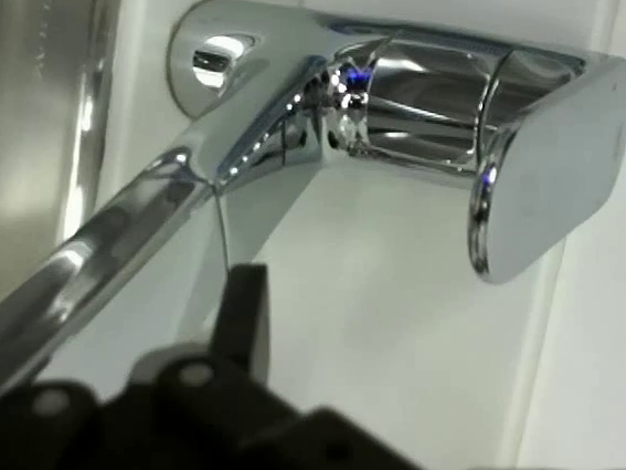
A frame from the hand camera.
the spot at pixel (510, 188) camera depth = 191 mm
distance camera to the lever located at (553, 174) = 213 mm
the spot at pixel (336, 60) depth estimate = 278 mm
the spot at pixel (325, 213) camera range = 390 mm
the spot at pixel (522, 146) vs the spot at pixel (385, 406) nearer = The spot at pixel (522, 146)
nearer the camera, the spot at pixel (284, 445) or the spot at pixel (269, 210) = The spot at pixel (284, 445)
